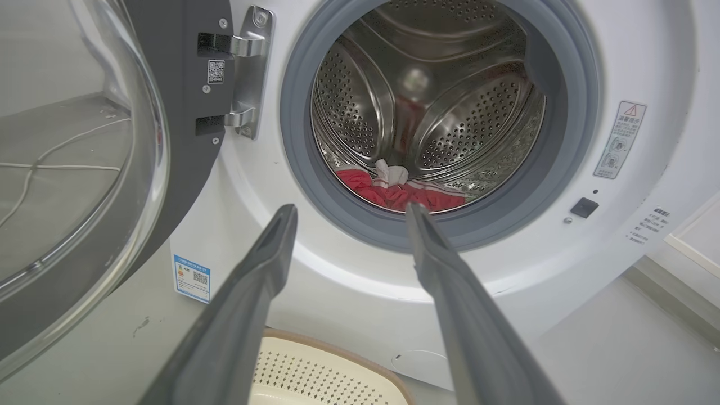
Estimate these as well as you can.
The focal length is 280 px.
Give me the depth of the point at (642,91). 25.0 cm
Give me the depth of the point at (189,234). 43.6 cm
Give me the depth of the point at (495,152). 68.8 cm
